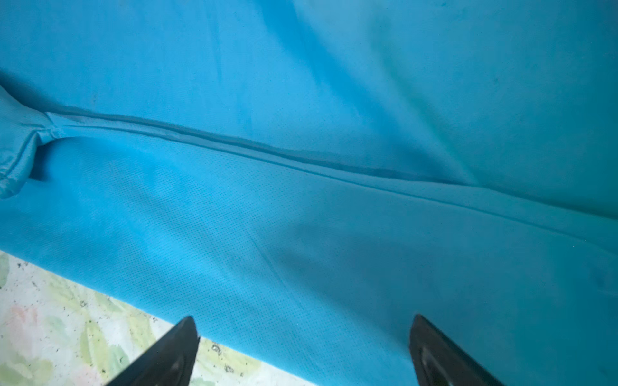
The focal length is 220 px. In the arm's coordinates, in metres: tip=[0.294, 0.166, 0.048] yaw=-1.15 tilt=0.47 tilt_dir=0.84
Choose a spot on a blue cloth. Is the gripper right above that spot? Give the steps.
Blue cloth: pixel (299, 172)
Spot straight below the gripper: (314, 295)
Offset right in the image: about -0.009 m
Offset up in the image: about 0.064 m
Image right, in the arm's axes = (cos(yaw), sin(yaw)) = (cos(-1.15), sin(-1.15)) = (0.408, -0.913)
Image up, in the arm's axes = (-sin(yaw), cos(yaw)) = (0.913, 0.408)
Move = offset right * image right + offset up * image up = -0.009 * (0.408, -0.913) + 0.064 * (0.913, 0.408) = (0.055, 0.034) m
New position = tip + move = (0.294, 0.166) + (0.055, 0.034) = (0.349, 0.200) m
Distance to move = sqrt(0.055^2 + 0.034^2) = 0.065 m
Lined up (within 0.02 m)? 0.065 >= 0.02, so no
